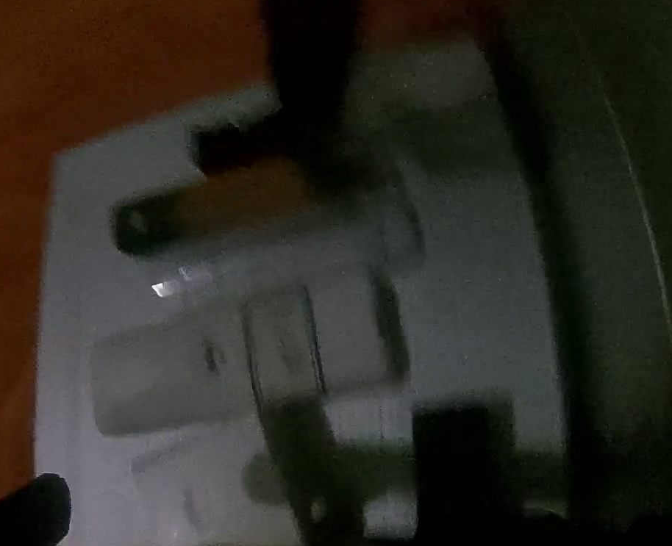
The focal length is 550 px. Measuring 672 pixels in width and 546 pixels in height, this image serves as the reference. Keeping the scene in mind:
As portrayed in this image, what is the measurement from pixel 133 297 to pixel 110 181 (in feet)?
0.262

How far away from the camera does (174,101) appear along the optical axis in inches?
13.07

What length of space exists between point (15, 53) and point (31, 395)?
12.53 inches

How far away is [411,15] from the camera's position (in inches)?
12.14

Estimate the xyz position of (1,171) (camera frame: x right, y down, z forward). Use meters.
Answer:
(-0.250, -0.086, 0.358)

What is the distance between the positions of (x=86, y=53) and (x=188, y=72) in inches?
4.32

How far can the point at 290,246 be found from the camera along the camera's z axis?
25.0cm

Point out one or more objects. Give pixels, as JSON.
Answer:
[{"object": "white bottle", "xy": [220, 357]}]

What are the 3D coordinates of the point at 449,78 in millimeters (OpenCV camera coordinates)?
(61, -101, 267)

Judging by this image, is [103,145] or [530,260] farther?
[103,145]

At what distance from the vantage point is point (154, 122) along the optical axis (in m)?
0.305

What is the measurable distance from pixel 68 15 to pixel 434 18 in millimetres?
311

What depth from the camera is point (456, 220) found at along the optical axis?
0.797ft

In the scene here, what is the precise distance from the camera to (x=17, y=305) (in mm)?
314

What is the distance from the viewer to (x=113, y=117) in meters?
0.341

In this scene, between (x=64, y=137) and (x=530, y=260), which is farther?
(x=64, y=137)

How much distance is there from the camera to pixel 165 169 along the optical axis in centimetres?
28.9
